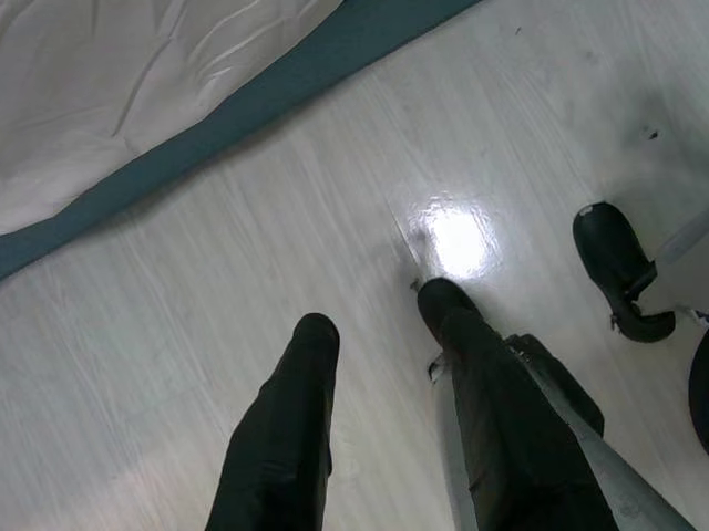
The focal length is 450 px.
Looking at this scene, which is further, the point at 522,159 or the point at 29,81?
the point at 522,159

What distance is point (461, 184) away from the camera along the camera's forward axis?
2.044 feet

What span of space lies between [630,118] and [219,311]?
0.632 m

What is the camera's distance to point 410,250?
0.639 meters

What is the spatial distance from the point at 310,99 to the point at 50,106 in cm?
34.9

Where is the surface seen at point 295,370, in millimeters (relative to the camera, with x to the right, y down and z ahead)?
(-11, 18, 79)

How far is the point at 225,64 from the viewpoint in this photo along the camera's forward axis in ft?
1.381

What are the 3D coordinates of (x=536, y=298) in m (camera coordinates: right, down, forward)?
(0.246, 0.044, 0.615)

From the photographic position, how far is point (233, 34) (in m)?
0.389

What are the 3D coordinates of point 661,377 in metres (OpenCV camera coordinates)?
(0.406, 0.148, 0.597)

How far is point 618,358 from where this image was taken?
1.980ft

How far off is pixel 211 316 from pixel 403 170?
362mm

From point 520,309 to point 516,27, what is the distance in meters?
0.380

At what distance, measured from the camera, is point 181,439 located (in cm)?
71.0

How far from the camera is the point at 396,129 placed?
24.91 inches

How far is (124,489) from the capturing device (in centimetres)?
73.1

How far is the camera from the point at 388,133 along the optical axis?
63.5cm

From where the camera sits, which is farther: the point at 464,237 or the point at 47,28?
the point at 464,237

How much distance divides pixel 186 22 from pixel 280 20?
3.23 inches

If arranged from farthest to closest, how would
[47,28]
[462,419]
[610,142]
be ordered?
[610,142]
[47,28]
[462,419]

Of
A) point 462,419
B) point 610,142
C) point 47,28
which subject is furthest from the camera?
point 610,142

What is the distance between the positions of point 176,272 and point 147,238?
72 millimetres
